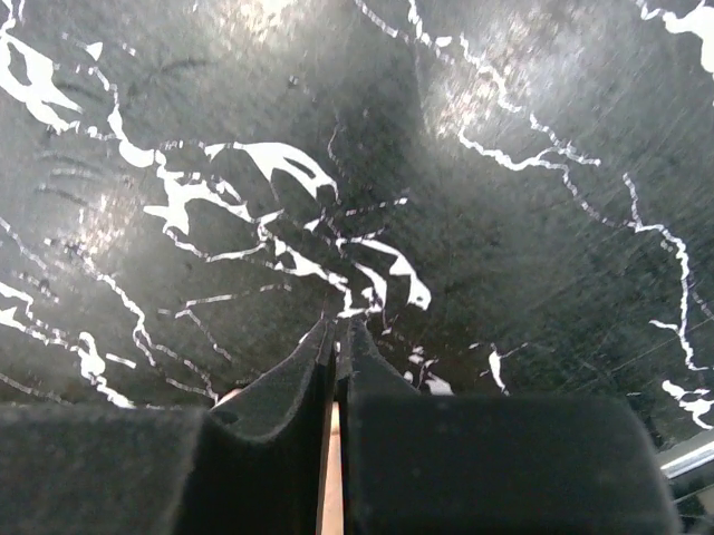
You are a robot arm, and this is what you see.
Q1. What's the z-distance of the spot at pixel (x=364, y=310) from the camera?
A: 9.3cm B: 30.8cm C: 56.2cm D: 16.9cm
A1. D

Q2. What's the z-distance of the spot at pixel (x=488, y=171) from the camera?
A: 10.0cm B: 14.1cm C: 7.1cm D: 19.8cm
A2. B

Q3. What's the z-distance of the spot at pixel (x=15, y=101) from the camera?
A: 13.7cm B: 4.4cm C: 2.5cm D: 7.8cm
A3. A

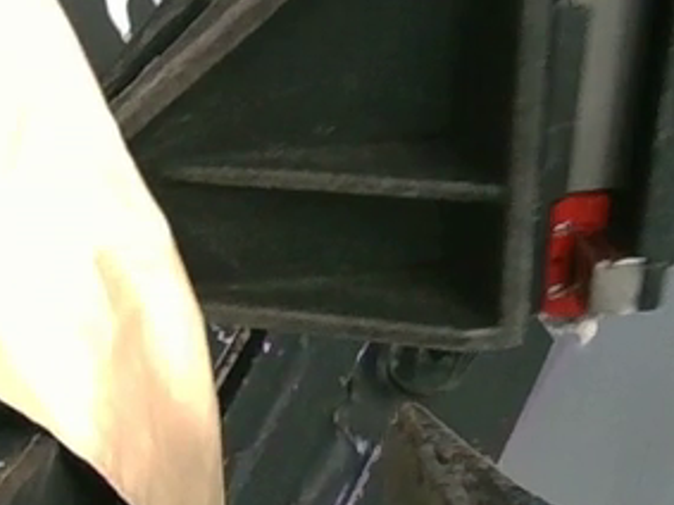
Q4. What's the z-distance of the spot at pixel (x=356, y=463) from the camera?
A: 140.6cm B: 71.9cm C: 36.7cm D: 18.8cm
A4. C

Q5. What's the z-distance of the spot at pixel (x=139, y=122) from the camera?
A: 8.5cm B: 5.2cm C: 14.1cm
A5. C

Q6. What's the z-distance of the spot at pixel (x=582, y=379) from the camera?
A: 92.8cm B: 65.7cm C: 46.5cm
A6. C

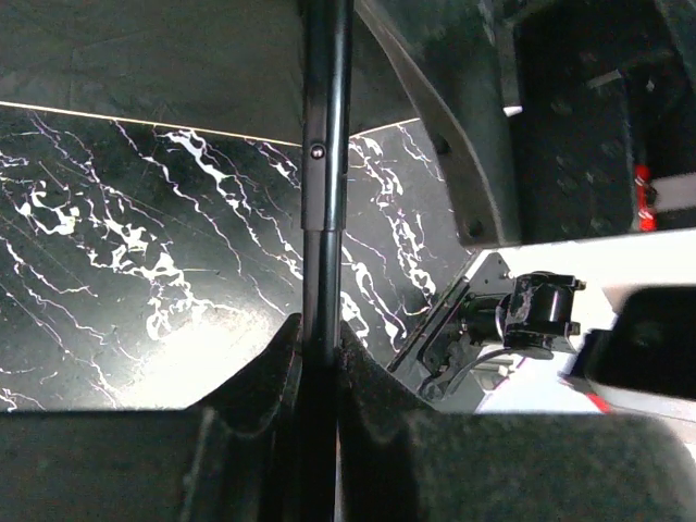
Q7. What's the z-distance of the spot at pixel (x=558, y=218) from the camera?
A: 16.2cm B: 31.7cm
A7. A

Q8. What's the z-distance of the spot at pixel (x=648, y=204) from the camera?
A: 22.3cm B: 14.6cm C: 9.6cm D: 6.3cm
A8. B

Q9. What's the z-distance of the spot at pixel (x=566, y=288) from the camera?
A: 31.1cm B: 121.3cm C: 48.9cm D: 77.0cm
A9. C

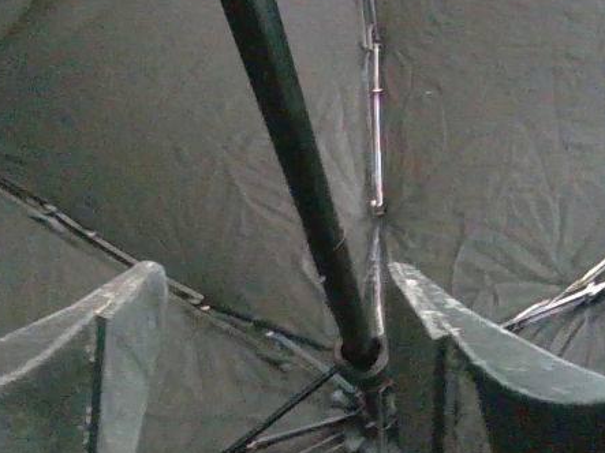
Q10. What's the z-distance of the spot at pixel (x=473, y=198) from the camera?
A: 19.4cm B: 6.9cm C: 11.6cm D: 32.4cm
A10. D

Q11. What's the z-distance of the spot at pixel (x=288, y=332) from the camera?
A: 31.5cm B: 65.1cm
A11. A

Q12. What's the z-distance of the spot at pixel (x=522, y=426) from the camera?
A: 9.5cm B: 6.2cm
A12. B

